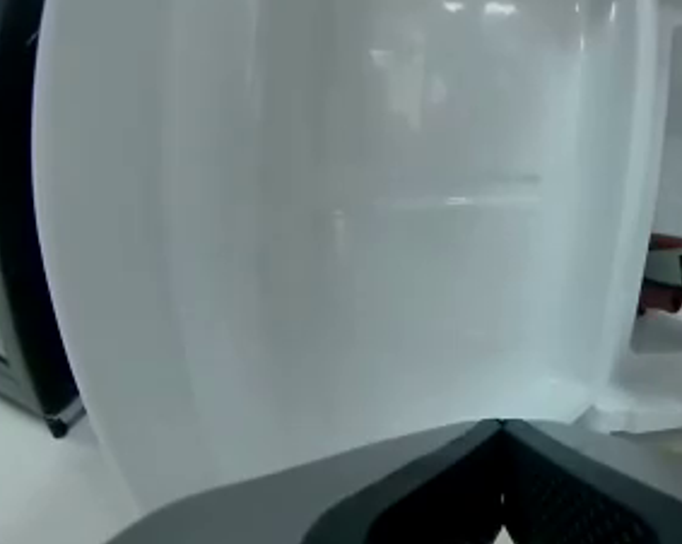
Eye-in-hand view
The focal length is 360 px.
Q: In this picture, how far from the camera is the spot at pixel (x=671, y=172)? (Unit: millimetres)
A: 307 mm
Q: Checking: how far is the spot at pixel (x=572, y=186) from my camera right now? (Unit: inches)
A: 7.7 in
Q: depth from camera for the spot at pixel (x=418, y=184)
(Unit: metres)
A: 0.186 m
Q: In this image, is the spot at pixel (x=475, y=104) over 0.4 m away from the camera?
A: no
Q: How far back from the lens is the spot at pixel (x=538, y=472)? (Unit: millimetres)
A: 76 mm
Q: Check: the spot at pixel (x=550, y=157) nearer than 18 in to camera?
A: yes
